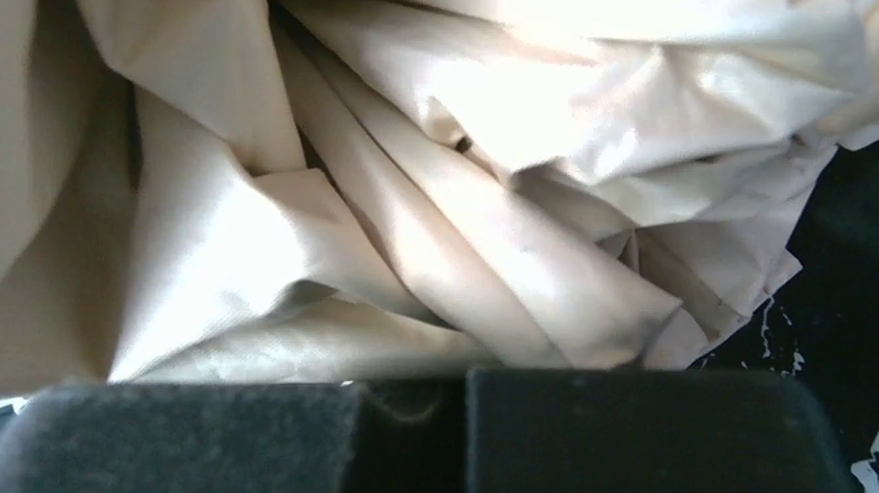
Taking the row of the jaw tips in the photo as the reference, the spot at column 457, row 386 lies below it.
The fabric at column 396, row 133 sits 7.5 centimetres from the gripper's fingertips.
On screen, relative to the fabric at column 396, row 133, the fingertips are lower.
